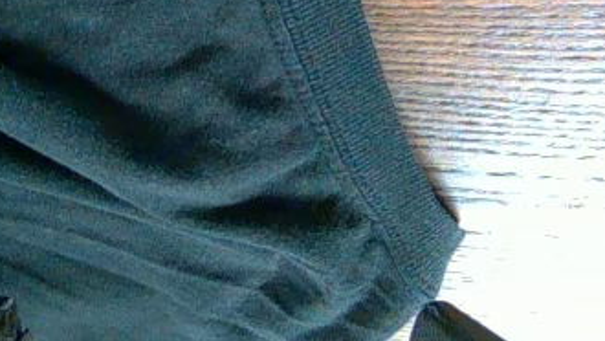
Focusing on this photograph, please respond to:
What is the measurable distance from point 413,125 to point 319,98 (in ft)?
0.087

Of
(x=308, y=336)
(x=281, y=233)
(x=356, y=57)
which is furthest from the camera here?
(x=308, y=336)

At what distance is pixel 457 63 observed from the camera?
0.157 m

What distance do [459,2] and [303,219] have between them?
7.3cm

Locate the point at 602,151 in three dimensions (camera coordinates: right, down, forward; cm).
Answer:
(7.6, -0.6, 16.5)

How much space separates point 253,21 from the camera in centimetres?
15.3

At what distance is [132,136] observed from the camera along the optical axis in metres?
0.169

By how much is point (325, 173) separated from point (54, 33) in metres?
0.087

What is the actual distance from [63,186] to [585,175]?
0.149m

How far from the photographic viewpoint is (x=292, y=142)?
169mm

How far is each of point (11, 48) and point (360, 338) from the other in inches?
5.46

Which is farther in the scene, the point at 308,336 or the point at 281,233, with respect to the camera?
the point at 308,336

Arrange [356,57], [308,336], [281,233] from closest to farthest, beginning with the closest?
[356,57], [281,233], [308,336]

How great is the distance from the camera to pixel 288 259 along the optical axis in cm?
18.4

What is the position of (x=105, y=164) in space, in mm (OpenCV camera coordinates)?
(-58, -2, 168)

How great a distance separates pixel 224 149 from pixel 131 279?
0.064m

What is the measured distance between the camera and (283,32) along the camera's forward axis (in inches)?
6.05

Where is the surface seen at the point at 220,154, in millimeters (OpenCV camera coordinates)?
(-24, -5, 169)

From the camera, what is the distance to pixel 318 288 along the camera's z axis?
18.9cm

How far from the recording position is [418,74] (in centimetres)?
15.9

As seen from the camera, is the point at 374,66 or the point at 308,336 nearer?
the point at 374,66

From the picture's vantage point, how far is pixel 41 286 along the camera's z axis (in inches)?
8.19

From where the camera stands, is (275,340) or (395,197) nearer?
(395,197)
